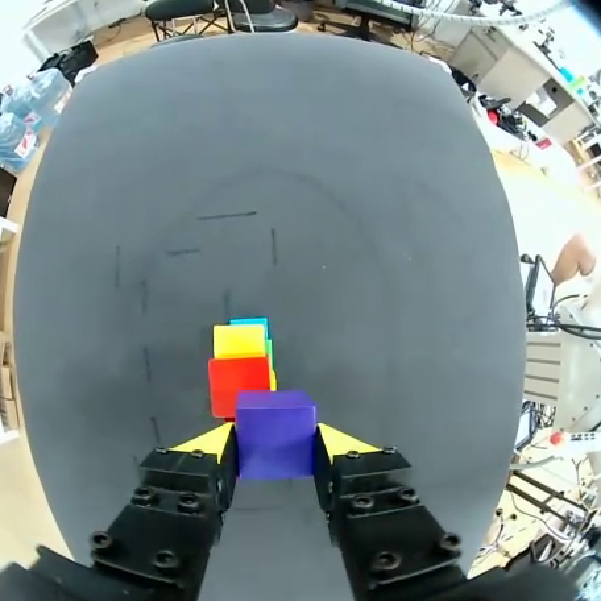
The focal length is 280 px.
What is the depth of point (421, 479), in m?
0.251
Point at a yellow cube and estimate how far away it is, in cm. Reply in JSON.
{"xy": [236, 342], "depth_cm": 16.3}
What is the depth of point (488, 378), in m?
0.257
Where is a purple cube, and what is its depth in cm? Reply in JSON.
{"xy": [274, 421], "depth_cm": 9.5}
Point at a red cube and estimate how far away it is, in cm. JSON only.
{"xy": [232, 376], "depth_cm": 13.3}
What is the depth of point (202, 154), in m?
0.258
